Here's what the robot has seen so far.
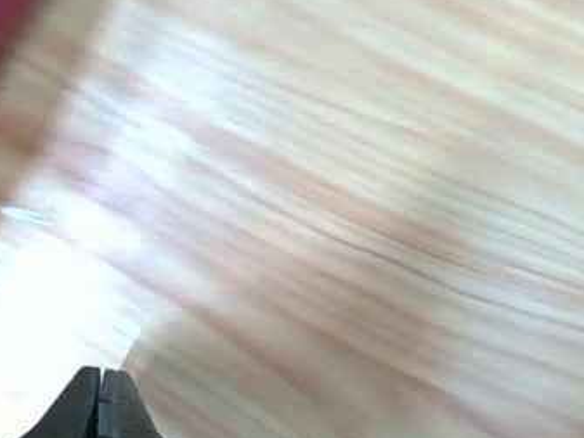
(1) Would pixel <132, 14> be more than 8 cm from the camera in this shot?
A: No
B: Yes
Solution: B
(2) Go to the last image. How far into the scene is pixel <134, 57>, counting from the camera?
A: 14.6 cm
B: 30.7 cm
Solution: A
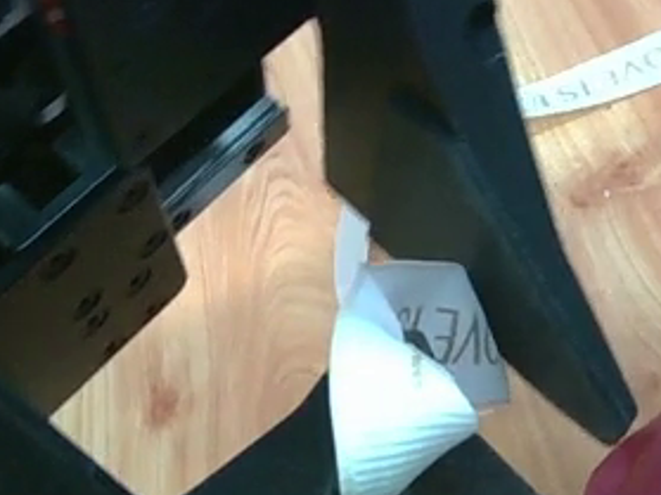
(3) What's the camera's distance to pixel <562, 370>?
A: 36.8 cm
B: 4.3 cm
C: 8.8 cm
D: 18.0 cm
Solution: D
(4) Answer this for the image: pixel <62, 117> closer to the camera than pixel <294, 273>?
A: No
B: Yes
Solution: B
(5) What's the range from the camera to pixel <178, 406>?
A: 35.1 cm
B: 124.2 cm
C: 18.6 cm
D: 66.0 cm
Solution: A
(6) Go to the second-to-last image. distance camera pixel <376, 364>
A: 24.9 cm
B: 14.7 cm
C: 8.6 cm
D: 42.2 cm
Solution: B
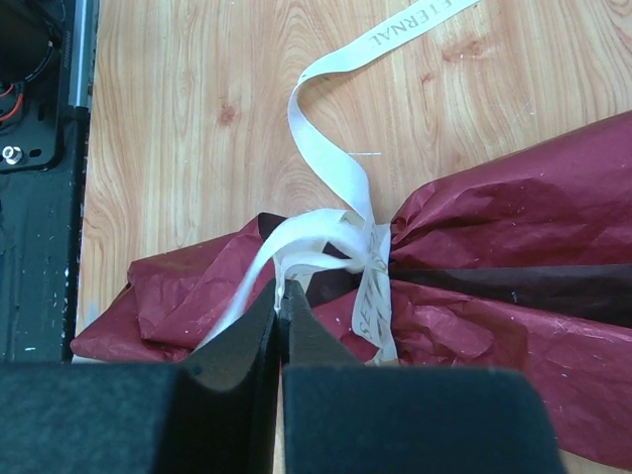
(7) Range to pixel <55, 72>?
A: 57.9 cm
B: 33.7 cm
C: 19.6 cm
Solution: B
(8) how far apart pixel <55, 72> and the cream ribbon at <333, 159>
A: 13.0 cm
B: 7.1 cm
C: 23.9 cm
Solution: C
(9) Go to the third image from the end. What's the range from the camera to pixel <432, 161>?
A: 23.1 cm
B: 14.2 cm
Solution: B
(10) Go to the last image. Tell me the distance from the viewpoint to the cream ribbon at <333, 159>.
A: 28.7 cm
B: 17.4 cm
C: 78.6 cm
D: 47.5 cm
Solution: A
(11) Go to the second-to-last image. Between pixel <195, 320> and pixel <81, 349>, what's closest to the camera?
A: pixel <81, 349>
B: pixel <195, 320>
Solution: A
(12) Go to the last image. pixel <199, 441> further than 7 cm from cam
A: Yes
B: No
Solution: B
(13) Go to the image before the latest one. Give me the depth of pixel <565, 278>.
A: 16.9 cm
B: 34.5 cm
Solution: A
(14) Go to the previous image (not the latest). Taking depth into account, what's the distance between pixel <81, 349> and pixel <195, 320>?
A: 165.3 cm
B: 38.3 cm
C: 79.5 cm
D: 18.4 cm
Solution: D
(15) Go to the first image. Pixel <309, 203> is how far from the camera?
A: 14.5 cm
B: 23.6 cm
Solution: A
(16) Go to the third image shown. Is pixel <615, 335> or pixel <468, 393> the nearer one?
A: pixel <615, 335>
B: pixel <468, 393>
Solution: B
